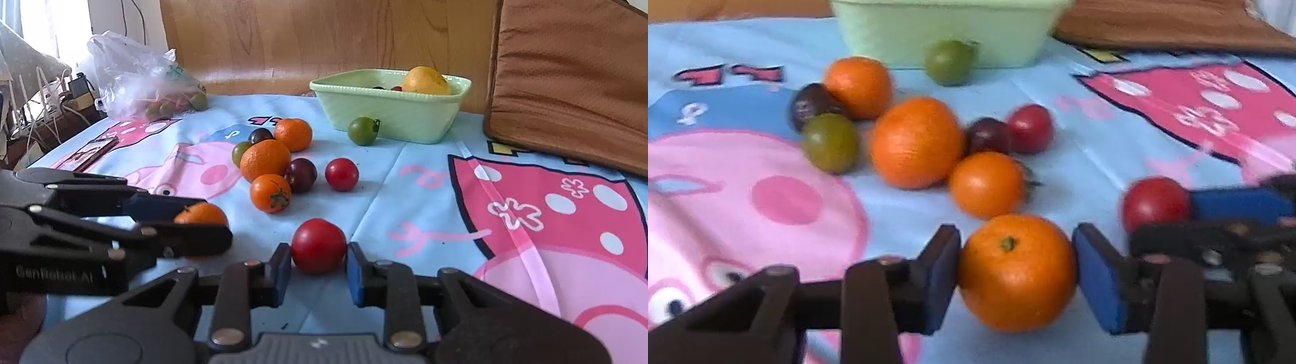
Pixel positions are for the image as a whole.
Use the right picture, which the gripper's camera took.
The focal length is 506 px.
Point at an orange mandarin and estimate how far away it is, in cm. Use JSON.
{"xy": [1018, 274], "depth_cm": 13.3}
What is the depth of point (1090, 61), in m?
0.387
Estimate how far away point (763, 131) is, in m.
0.230
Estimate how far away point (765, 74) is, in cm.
29.2
